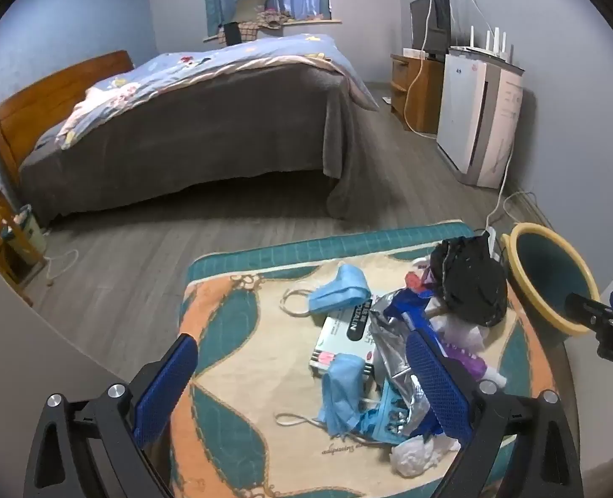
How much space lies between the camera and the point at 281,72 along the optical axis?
62.2 cm

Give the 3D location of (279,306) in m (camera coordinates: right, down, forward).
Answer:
(-0.038, 0.080, 0.355)

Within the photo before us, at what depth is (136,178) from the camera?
0.867 metres

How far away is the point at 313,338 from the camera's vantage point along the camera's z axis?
0.320m

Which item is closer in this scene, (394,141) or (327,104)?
(327,104)

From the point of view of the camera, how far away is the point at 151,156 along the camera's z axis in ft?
2.629

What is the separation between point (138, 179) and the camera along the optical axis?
34.31 inches

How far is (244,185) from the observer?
1053 mm

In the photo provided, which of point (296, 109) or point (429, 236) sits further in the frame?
point (296, 109)

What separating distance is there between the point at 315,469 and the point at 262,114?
32.26 inches

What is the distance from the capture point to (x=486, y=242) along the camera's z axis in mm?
298

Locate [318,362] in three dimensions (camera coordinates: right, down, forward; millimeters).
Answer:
(15, 130, 280)

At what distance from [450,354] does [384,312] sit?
115 mm

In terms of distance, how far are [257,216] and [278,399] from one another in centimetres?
70.5

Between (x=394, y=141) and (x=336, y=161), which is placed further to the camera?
(x=394, y=141)

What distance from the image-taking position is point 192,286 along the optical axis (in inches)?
15.22

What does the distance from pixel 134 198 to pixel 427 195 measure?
1.227m

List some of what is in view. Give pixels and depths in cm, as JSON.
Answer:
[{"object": "wooden cabinet", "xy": [412, 93], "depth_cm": 129.8}, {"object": "patterned cushion", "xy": [235, 362], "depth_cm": 29.8}, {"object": "flat carton", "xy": [341, 338], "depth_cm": 29.8}, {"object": "bed", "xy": [201, 123], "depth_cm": 72.7}, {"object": "white appliance", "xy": [480, 123], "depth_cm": 78.8}, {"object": "crumpled black plastic bag", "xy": [471, 282], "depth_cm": 27.8}]
